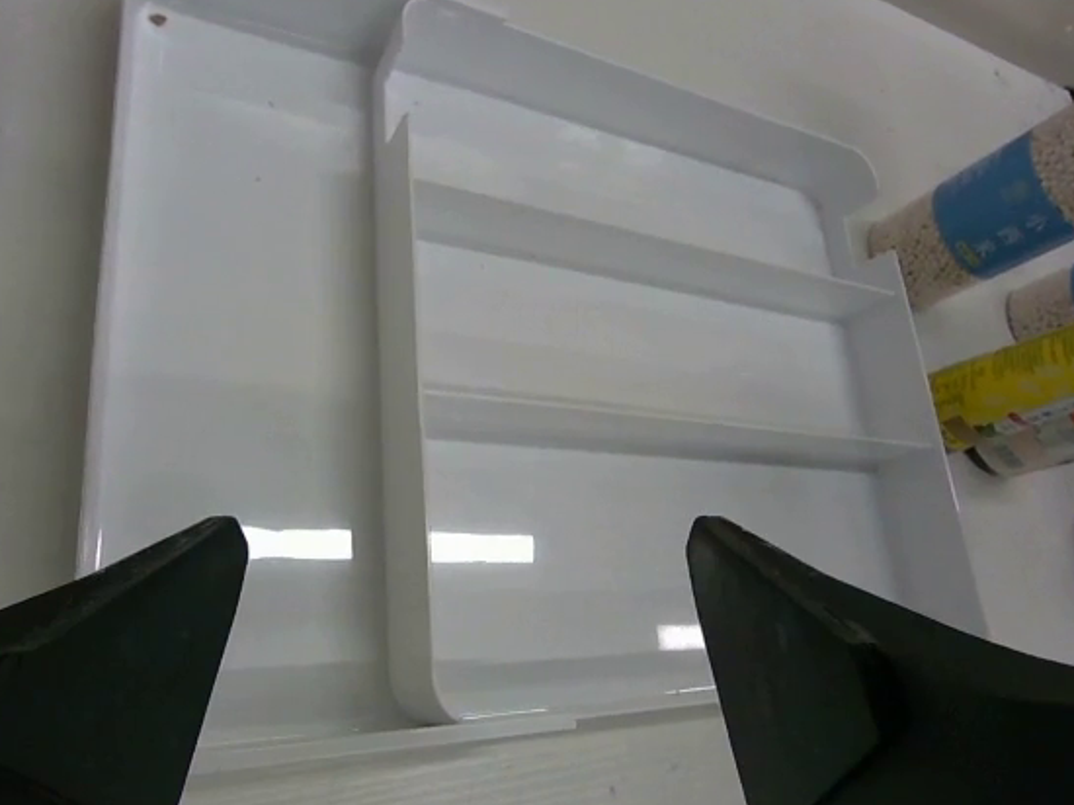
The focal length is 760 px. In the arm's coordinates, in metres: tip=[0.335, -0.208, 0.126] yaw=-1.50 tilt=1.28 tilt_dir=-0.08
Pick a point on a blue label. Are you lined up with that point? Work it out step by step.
Blue label: at (998, 219)
Going straight down, the gripper lands at: (315, 614)
Offset right in the picture ≈ 0.309 m
Offset up in the picture ≈ 0.206 m
Picture right, in the arm's axes = (cos(yaw), sin(yaw)) = (cos(-1.50), sin(-1.50)) = (0.071, -0.997)
Picture up, in the arm's axes = (-sin(yaw), cos(yaw)) = (0.997, 0.071)
Move = offset right · picture right + offset up · picture up = 0.309 · (0.071, -0.997) + 0.206 · (0.997, 0.071) = (0.227, -0.293) m
Goal = tip + move = (0.335, -0.208) + (0.227, -0.293) = (0.562, -0.501) m
Distance to move = √(0.227² + (-0.293)²) = 0.371 m
Lined up (within 0.02 m)? 0.371 ≥ 0.02, so no
